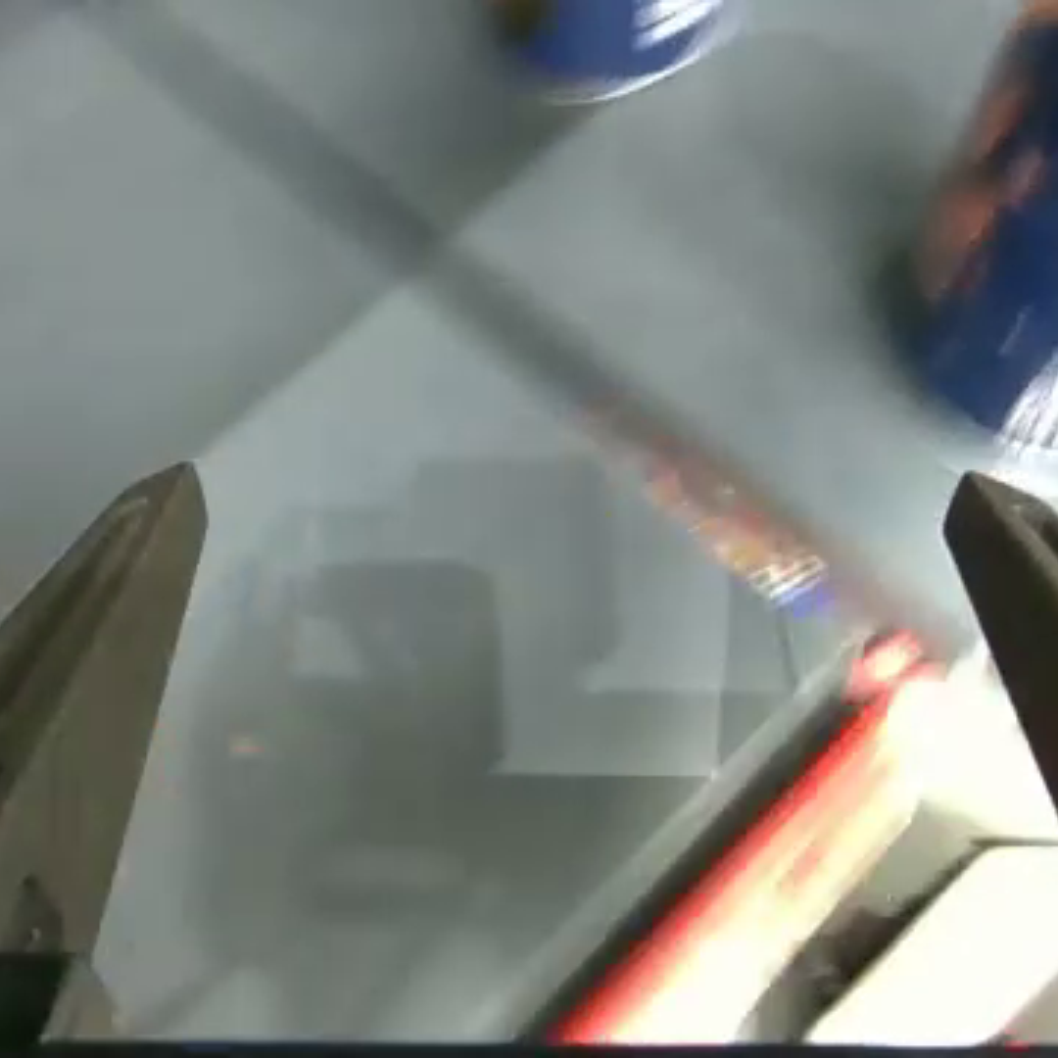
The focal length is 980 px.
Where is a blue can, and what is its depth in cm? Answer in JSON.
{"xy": [601, 45], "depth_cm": 24.7}
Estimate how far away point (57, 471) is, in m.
0.224
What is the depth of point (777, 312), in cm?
22.2
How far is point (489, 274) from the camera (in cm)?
23.4
